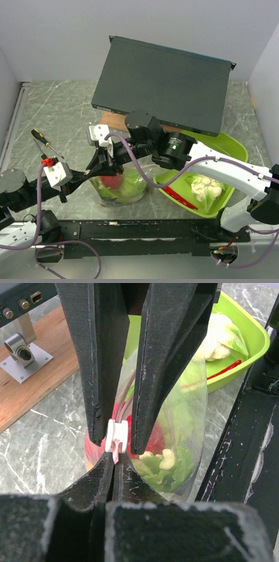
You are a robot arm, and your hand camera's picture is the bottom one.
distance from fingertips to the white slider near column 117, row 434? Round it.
3 cm

